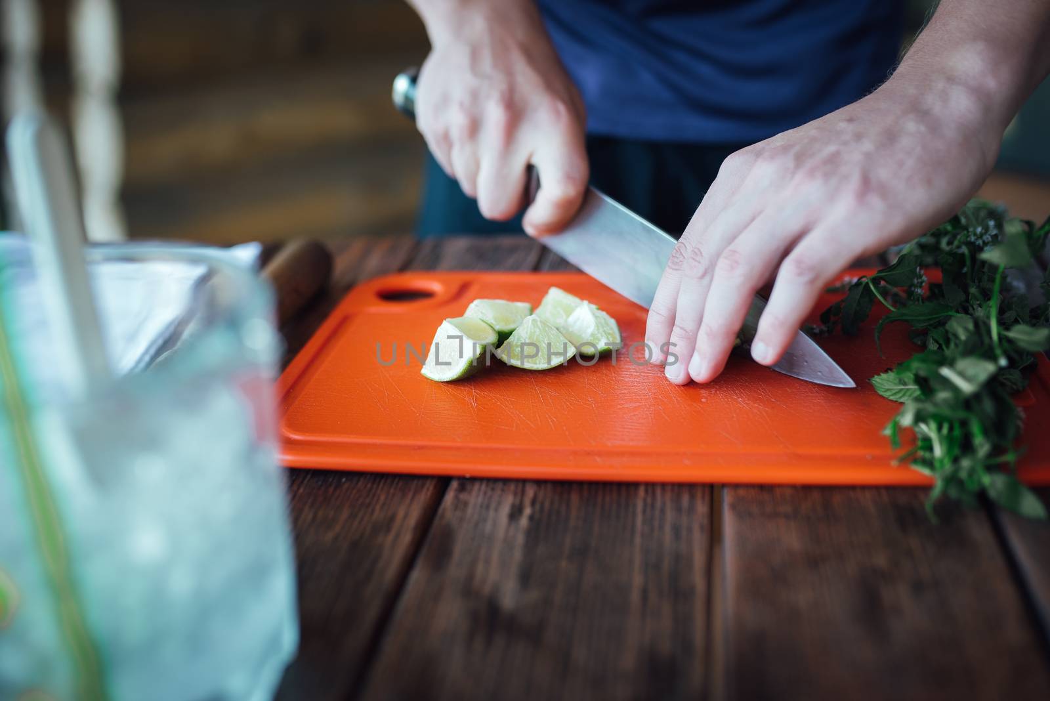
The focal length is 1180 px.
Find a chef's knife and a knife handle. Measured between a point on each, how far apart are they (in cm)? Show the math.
Chef's knife: pixel (642, 260), depth ≈ 64.4 cm
Knife handle: pixel (409, 111), depth ≈ 75.0 cm
Difference across the image ≈ 17.1 cm
Depth difference = 75.0 - 64.4 = 10.6 cm
Distance = sqrt(difference across the image^2 + depth difference^2) = sqrt(17.1^2 + 10.6^2) = 20.1 cm
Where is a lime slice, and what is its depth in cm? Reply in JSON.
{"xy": [535, 346], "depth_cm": 59.2}
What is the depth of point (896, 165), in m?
0.528
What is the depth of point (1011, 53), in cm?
55.8
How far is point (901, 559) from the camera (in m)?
0.460
